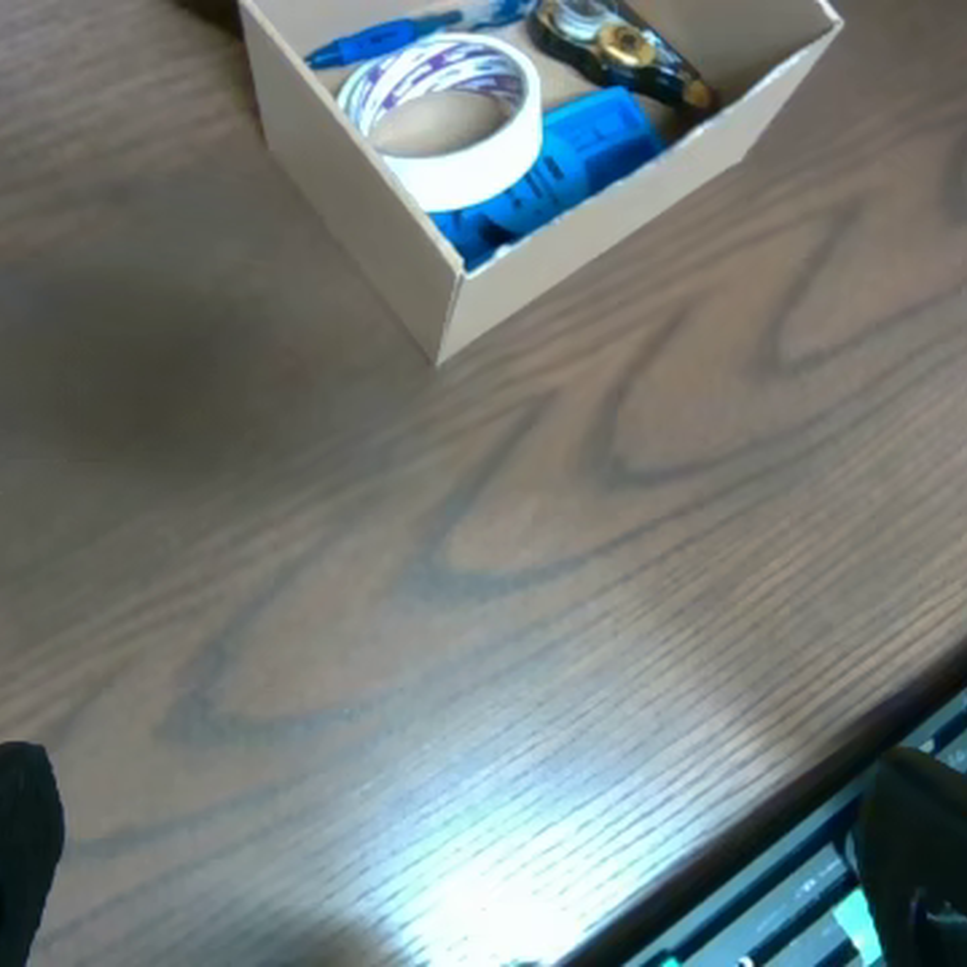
Question: How far away along the pointing direction is the tape roll from the gripper fingertips?
Options: 37.7 centimetres | 25.1 centimetres | 11.2 centimetres | 16.8 centimetres
Answer: 37.7 centimetres

